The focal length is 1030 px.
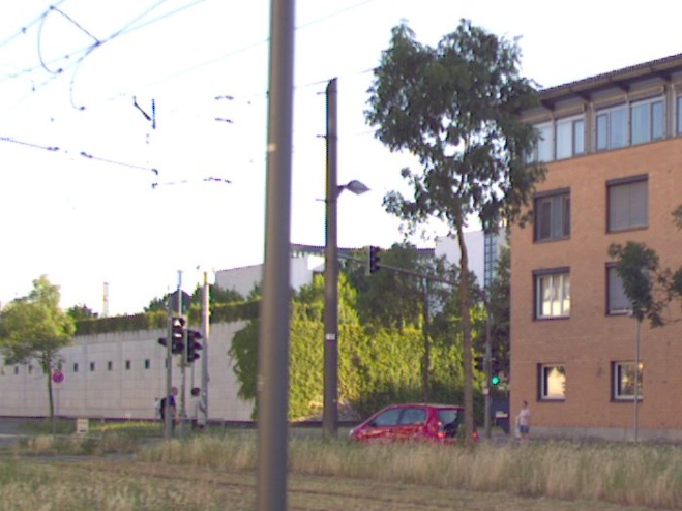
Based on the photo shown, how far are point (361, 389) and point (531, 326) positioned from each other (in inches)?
801

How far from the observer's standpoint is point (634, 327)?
124ft

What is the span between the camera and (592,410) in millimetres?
39028

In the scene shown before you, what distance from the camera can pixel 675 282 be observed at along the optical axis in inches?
1089

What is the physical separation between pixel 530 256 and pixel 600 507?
30861 millimetres

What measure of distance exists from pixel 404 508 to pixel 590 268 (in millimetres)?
29379

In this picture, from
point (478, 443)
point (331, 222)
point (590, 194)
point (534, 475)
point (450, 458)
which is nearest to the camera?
point (534, 475)

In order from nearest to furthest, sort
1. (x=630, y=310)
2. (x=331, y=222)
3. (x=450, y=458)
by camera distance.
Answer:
(x=450, y=458) → (x=331, y=222) → (x=630, y=310)

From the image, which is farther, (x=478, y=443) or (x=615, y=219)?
(x=615, y=219)

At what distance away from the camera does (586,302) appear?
131 feet

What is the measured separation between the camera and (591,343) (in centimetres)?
3943

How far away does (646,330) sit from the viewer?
123 ft

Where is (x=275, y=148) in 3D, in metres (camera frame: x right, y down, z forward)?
(-0.24, -0.40, 4.20)

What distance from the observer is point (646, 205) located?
3809cm

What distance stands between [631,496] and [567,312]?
28272mm

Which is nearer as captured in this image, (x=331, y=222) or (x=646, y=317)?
(x=331, y=222)

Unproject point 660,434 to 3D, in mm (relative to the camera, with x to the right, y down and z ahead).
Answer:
(4822, 2595, 14926)

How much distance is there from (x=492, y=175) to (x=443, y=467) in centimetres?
657

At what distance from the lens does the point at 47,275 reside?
204ft

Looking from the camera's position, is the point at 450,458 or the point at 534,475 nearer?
the point at 534,475

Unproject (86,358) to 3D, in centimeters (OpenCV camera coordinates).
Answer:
(-1670, 687, 7211)

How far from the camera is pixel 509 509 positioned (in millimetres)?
11681

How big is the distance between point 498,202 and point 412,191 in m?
1.69
